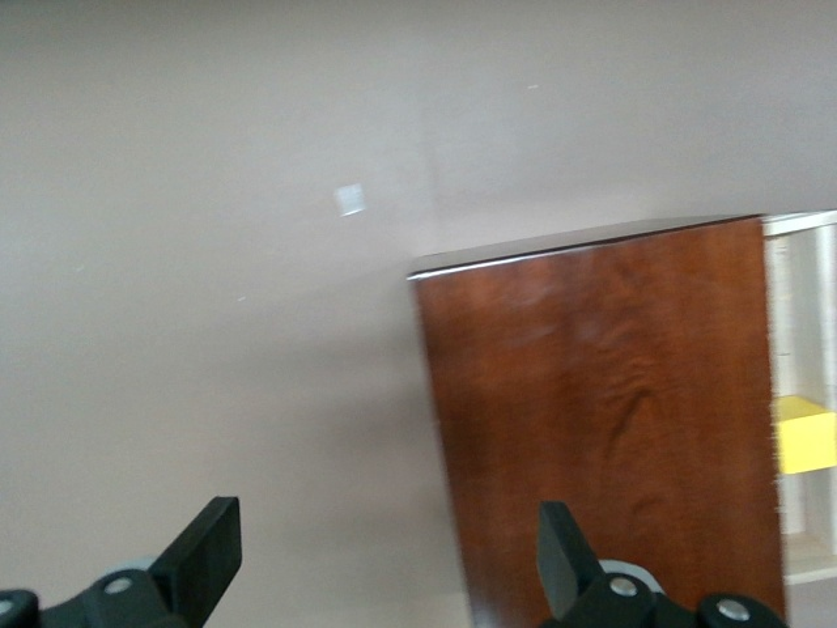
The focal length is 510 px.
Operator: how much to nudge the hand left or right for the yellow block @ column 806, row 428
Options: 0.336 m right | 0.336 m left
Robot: 0.336 m right
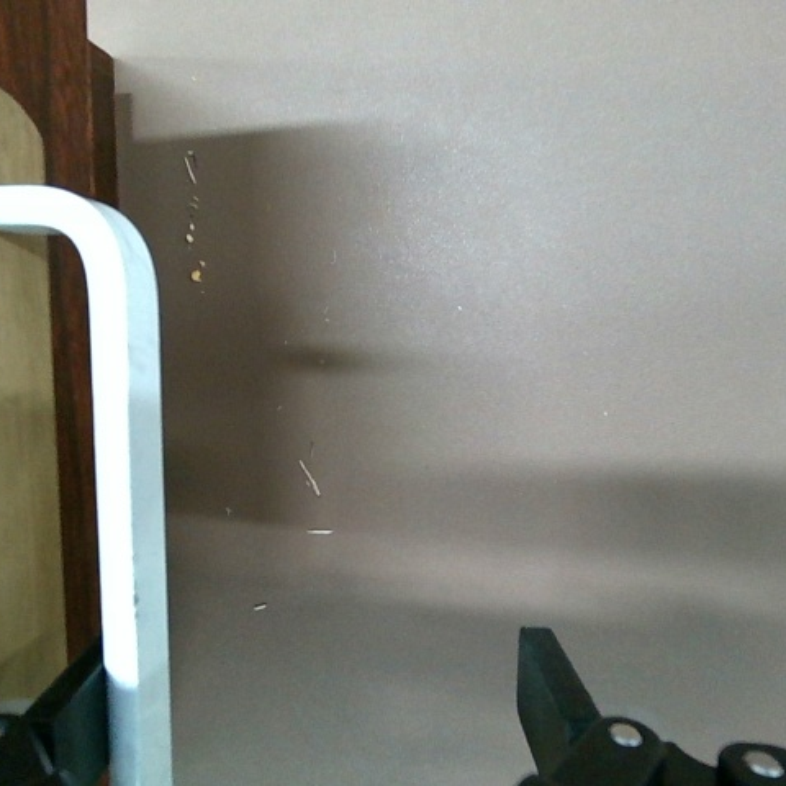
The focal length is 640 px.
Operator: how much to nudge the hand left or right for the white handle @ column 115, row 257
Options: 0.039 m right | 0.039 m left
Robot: 0.039 m left
